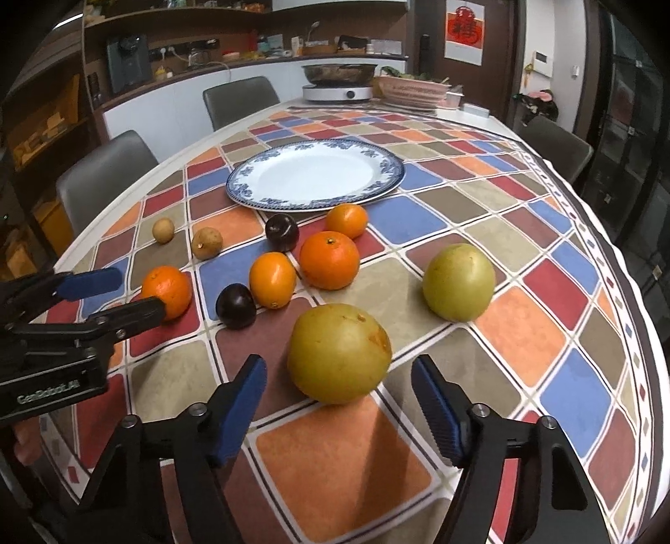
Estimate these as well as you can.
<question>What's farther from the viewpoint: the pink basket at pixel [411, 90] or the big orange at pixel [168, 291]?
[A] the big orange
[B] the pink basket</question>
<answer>B</answer>
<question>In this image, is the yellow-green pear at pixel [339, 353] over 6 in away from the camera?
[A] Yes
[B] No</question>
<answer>B</answer>
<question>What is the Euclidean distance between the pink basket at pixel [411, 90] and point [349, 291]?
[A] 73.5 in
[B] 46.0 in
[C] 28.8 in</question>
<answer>C</answer>
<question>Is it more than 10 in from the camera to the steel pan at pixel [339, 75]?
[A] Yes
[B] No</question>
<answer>A</answer>
